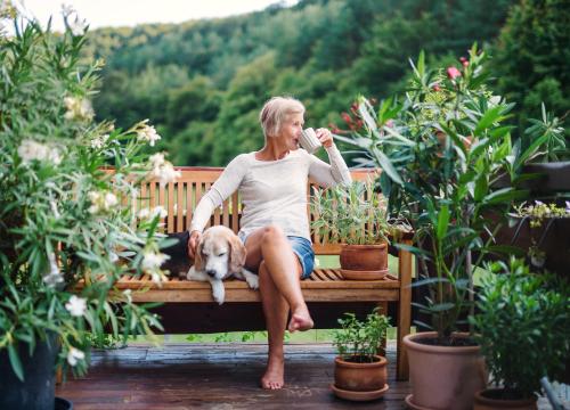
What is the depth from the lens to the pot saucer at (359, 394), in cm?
316.2
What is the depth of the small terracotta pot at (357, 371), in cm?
317.0
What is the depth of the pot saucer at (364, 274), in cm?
358.0
